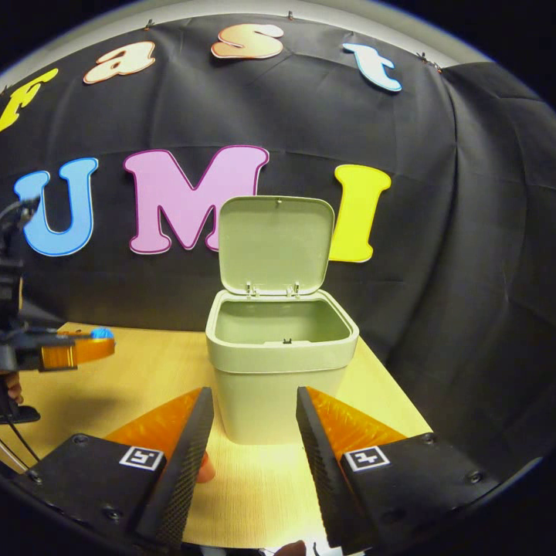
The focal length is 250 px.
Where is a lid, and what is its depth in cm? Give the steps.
Pixel: (273, 228)
Endpoints: (219, 245), (330, 245)
Size in pixels = 330 − 219 = 111 px
Actual size ≈ 19.1 cm
Depth = focal length × actual size / size in pixels = 250 × 19.1 / 111 = 43.0 cm
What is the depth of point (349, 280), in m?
0.685
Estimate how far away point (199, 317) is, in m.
0.735
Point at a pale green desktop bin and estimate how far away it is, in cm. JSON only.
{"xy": [280, 327], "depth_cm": 50.9}
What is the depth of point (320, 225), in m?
0.398
